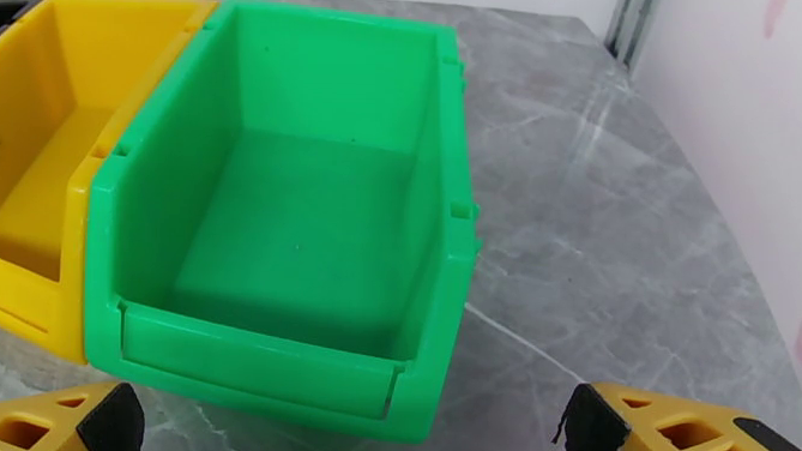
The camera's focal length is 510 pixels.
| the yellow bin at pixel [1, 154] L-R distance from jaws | 19.1 cm left |
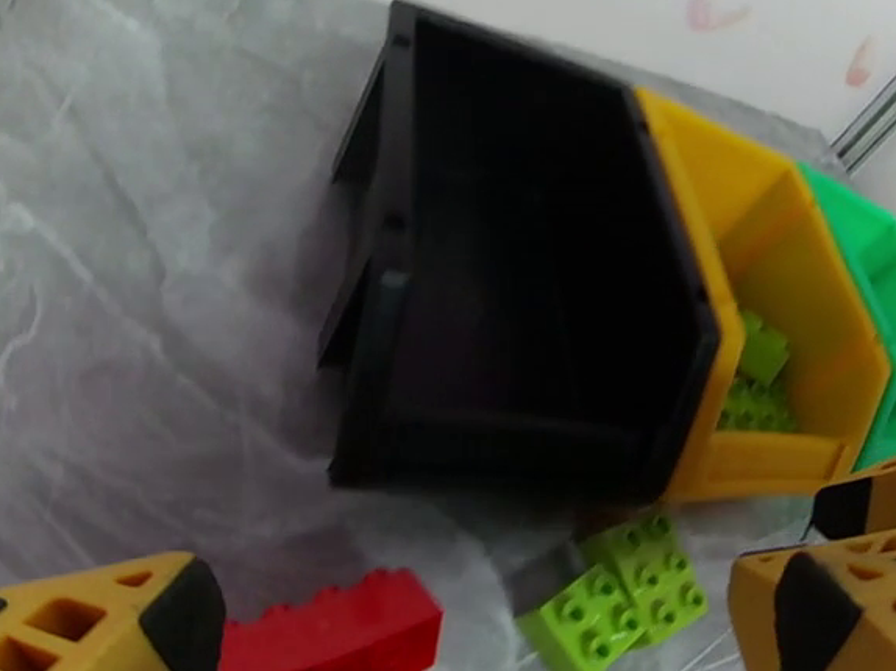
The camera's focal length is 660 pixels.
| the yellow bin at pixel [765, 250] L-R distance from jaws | 14.6 cm right |
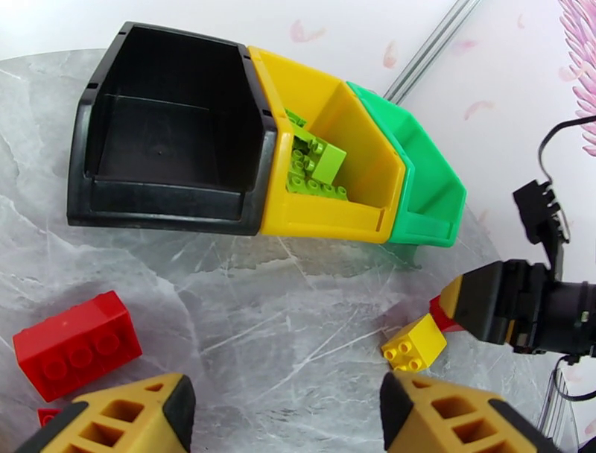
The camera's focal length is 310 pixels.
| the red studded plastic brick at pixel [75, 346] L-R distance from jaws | 9.6 cm left |
